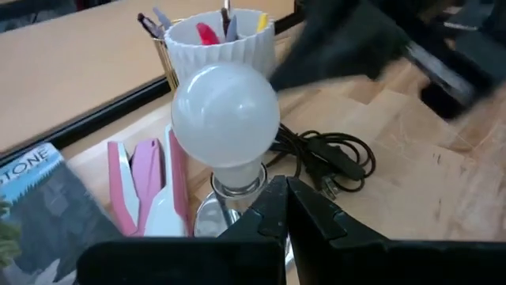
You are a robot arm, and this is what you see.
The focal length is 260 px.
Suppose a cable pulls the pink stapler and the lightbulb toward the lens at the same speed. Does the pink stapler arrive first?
No
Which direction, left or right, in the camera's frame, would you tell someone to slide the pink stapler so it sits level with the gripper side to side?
Right
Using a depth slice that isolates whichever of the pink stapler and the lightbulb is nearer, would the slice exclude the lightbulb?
No
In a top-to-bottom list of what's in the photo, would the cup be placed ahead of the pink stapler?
Yes
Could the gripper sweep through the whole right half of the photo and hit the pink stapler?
No
